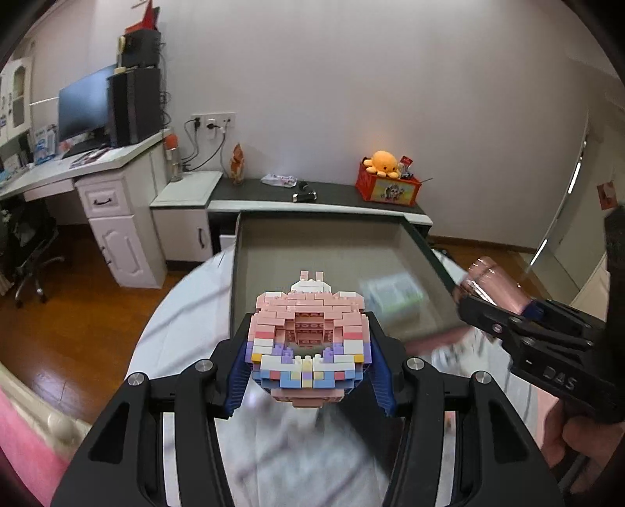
Is the gap between the camera and the spot at pixel [281, 190] smaller than 50 cm? no
I'd like the distance from the camera to the spot at pixel [460, 380]. 6.7 cm
If I'm looking through this camera, how far away is the spot at pixel [174, 319]? 25.4 cm
how far is the spot at pixel [281, 190] from the spot at pixel [211, 187] in real life 37.1 cm
